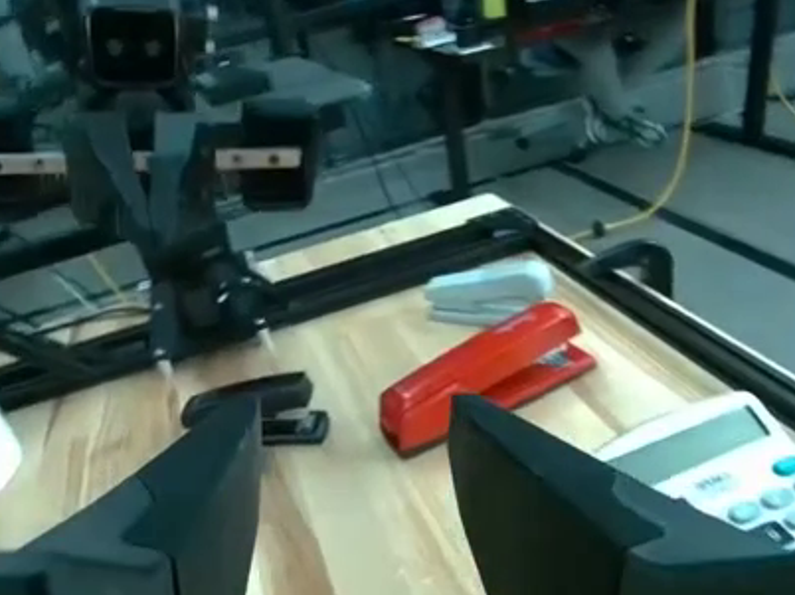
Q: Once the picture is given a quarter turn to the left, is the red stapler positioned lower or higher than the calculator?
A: lower
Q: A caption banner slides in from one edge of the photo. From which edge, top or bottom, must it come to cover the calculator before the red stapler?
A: bottom
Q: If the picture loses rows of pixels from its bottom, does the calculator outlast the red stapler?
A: no
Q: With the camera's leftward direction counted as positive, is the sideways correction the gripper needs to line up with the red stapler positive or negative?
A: negative
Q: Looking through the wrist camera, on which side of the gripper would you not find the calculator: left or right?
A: left
